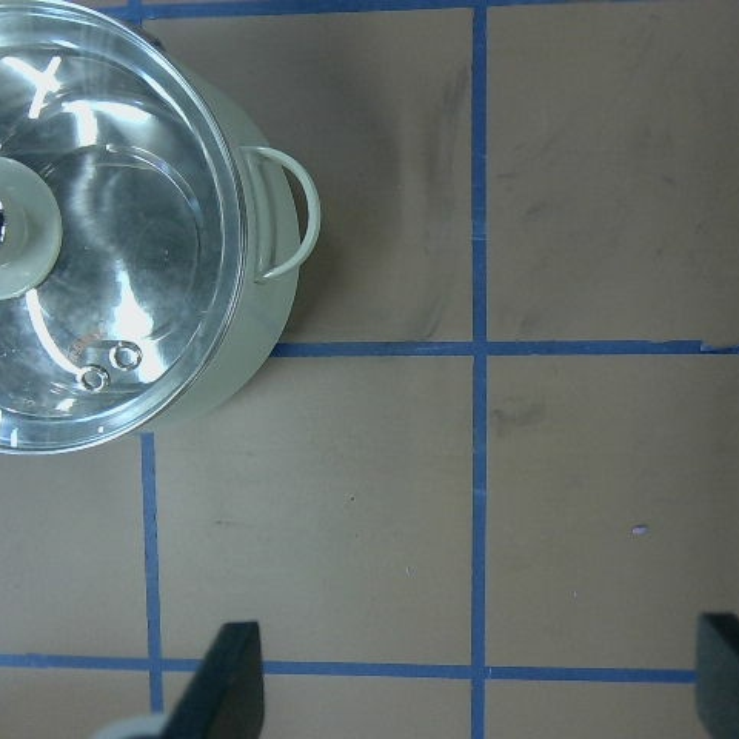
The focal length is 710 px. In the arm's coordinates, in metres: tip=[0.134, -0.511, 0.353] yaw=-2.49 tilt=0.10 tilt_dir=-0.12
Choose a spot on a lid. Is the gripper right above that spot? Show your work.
Lid: pixel (86, 219)
Where the gripper would land: (474, 437)
Error right in the image ≈ -0.218 m
Error up in the image ≈ 0.143 m
Image right, in the arm's axes = (cos(yaw), sin(yaw)) = (cos(-2.49), sin(-2.49)) = (-0.795, -0.606)
Image up, in the arm's axes = (-sin(yaw), cos(yaw)) = (0.606, -0.795)
Move = error right × image right + error up × image up = -0.218 × (-0.795, -0.606) + 0.143 × (0.606, -0.795) = (0.260, 0.018) m
Goal = tip + move = (0.134, -0.511) + (0.260, 0.018) = (0.394, -0.493) m
Length of the move = √(0.260² + 0.018²) = 0.261 m
Lined up (within 0.02 m)? 0.261 ≥ 0.02, so no
